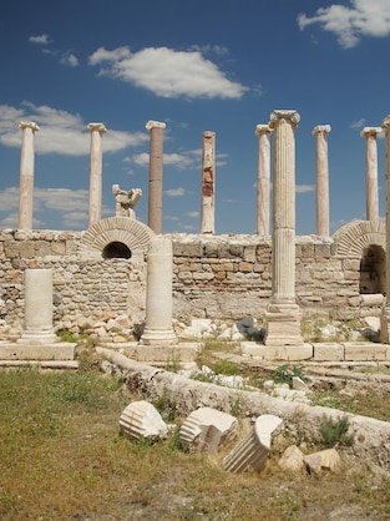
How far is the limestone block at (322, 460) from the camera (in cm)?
469.1
